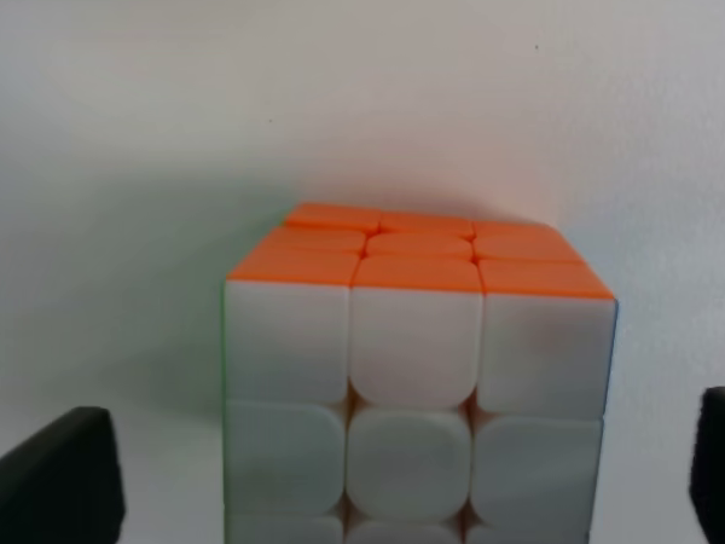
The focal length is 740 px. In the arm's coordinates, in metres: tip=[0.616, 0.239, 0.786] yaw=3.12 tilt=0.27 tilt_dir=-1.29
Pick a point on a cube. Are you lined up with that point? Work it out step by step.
Cube: pixel (551, 312)
Spot straight below the gripper: (406, 452)
Error right in the image ≈ 0.021 m
Error up in the image ≈ 0.025 m
Image right, in the arm's axes = (cos(yaw), sin(yaw)) = (cos(3.12), sin(3.12)) = (-1.000, 0.022)
Image up, in the arm's axes = (-sin(yaw), cos(yaw)) = (-0.022, -1.000)
Move = error right * image right + error up * image up = 0.021 * (-1.000, 0.022) + 0.025 * (-0.022, -1.000) = (-0.022, -0.025) m
Target = tip + move = (0.616, 0.239) + (-0.022, -0.025) = (0.594, 0.214) m
Distance to move = sqrt((-0.022)^2 + (-0.025)^2) = 0.033 m
Lined up (within 0.02 m)? 0.033 >= 0.02, so no
